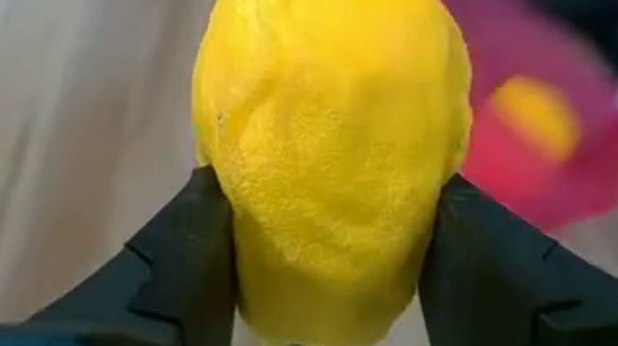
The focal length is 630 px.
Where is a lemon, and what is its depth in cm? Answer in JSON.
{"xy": [333, 63], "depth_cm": 8.7}
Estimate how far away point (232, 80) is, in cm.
9.3
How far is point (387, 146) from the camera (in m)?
0.088
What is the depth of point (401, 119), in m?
0.088
